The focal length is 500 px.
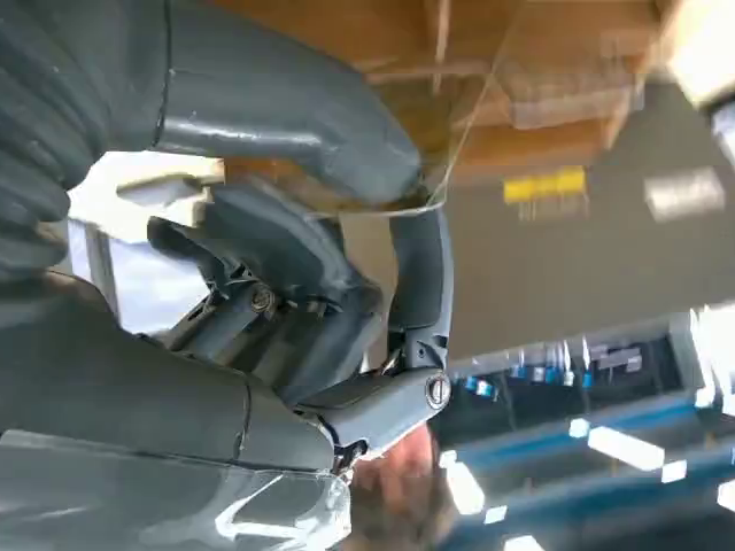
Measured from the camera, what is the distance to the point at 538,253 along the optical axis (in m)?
0.396

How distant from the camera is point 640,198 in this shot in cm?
41.2

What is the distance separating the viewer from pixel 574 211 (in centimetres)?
41.2

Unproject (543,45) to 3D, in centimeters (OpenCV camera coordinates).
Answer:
(7.5, -9.8, 20.6)

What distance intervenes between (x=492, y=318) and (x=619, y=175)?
0.186m

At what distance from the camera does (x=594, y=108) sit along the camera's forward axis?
0.196 metres

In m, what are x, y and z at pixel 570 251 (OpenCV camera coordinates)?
(0.166, -0.019, 0.394)

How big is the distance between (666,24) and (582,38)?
1.47 inches

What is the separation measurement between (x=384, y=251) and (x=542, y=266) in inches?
5.07

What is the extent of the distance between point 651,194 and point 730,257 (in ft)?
0.267

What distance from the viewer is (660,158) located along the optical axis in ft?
1.408

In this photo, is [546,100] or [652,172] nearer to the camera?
[546,100]

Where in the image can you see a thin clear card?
(435, 195)

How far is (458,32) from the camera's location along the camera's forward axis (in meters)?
0.212

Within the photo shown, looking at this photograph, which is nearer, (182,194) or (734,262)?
(734,262)

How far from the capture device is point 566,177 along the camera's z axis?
1.407 ft

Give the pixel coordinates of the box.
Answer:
(541, 105)

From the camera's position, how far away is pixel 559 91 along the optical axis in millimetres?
199
